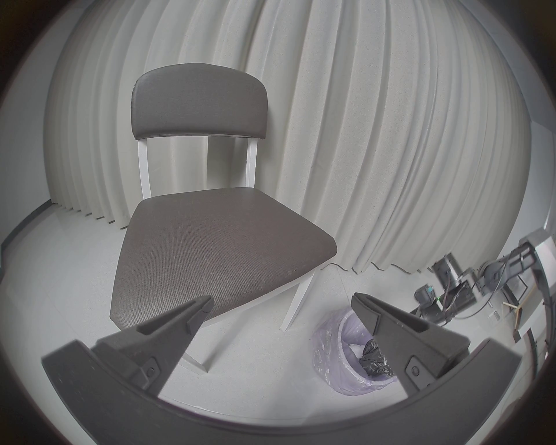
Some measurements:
Operator: Estimate how far from the lens the point at (186,148) is.
Robot: 55.6 cm
Operator: Depth to the point at (404,231), please.
Robot: 69.3 cm
Operator: Which is more close to camera, the point at (316,301) or the point at (162,234)?
Robot: the point at (162,234)
Operator: The point at (325,274): less than 110 cm from camera? Reply YES or NO.
Robot: YES
